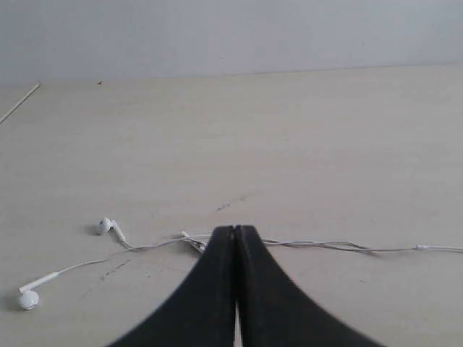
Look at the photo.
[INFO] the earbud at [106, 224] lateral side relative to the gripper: left
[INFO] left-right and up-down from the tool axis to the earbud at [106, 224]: left: 5.0 inches, down: 4.7 inches
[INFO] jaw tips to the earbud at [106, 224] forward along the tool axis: 8.4 inches
